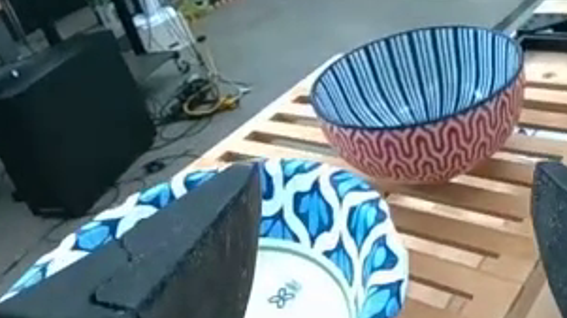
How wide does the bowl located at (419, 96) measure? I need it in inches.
4.4 in.

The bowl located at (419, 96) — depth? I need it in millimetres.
393 mm.

